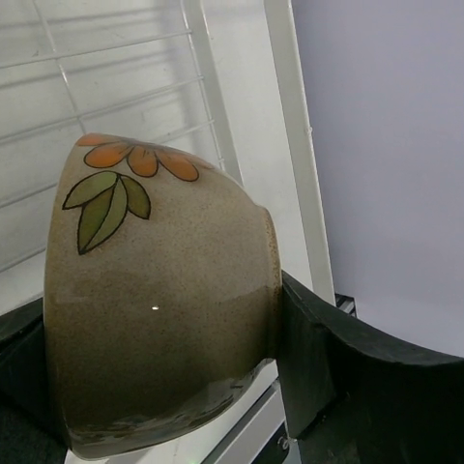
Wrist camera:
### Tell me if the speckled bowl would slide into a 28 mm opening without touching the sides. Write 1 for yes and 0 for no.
0

